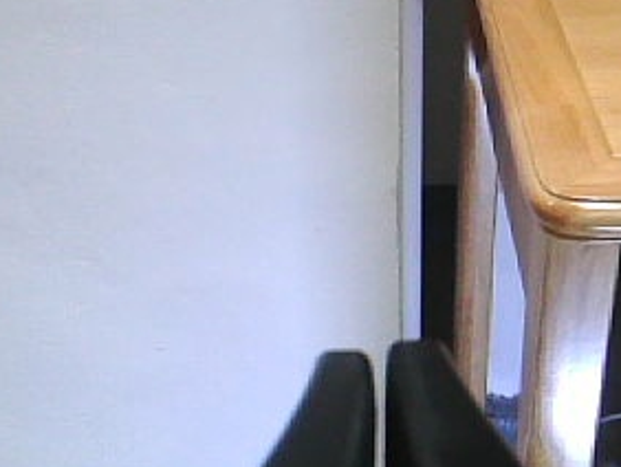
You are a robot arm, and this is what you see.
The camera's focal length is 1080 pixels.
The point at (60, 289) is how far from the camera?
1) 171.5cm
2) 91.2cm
2
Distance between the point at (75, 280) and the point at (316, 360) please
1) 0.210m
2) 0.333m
1
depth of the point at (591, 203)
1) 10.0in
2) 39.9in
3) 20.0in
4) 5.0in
3
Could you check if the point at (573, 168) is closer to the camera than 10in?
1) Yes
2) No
2
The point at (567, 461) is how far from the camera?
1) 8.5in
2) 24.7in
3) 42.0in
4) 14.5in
2
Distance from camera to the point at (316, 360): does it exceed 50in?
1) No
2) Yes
1
